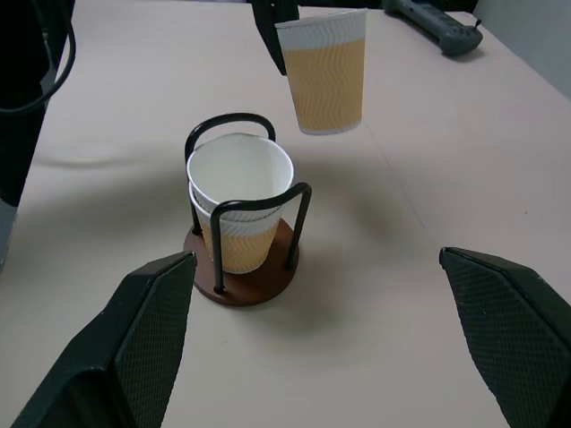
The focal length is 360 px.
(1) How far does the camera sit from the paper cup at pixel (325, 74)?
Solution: 257 millimetres
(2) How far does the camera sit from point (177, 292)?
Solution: 86 millimetres
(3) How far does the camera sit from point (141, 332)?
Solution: 66 millimetres
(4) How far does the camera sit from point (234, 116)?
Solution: 249 millimetres
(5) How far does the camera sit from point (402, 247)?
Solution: 354 millimetres
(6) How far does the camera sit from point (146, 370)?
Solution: 67 millimetres
